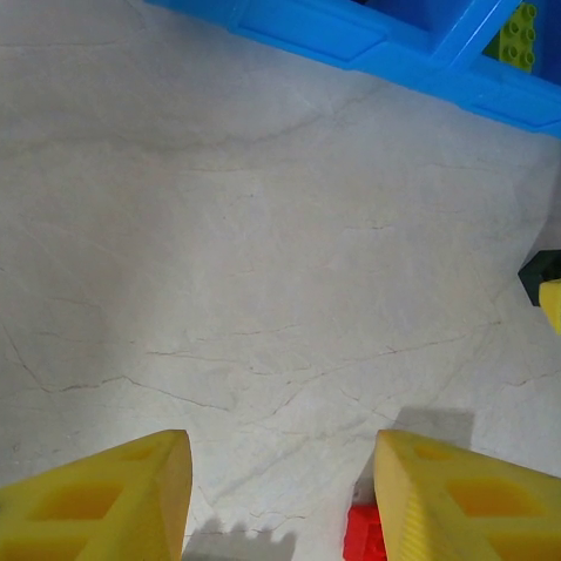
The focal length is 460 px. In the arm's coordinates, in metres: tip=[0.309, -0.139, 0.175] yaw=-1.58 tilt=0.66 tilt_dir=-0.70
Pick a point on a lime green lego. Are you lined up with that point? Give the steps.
Lime green lego: at (511, 47)
Spot straight below the gripper: (145, 361)
Gap right in the picture ≈ 0.227 m
Gap up in the picture ≈ 0.196 m
Picture right, in the arm's axes = (cos(yaw), sin(yaw)) = (cos(-1.58), sin(-1.58)) = (-0.009, -1.000)
Picture up, in the arm's axes = (-sin(yaw), cos(yaw)) = (1.000, -0.009)
Move = gap right × picture right + gap up × picture up = 0.227 × (-0.009, -1.000) + 0.196 × (1.000, -0.009) = (0.194, -0.229) m
New position = tip + move = (0.309, -0.139) + (0.194, -0.229) = (0.503, -0.368) m
Length of the move = √(0.194² + (-0.229)²) = 0.300 m
Lined up (within 0.02 m)? 0.300 ≥ 0.02, so no
